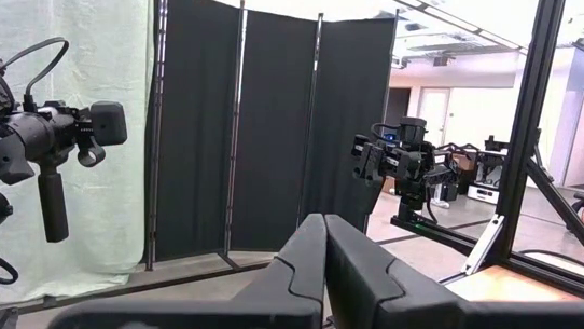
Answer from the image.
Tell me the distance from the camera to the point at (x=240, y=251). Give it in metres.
The point at (x=240, y=251) sits about 2.53 metres away.
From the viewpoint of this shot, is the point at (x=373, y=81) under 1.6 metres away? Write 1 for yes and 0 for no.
0
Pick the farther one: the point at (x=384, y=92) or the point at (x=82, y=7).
Looks like the point at (x=384, y=92).
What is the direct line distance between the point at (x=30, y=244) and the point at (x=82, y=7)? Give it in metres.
Just about 1.17 metres.
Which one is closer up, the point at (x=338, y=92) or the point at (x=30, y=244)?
Pretty sure it's the point at (x=30, y=244).
